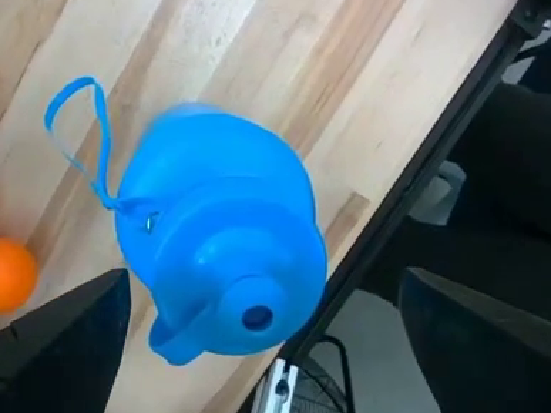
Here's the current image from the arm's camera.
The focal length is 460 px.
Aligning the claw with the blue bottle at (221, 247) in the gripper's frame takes 1.1 cm left and 0.7 cm up.
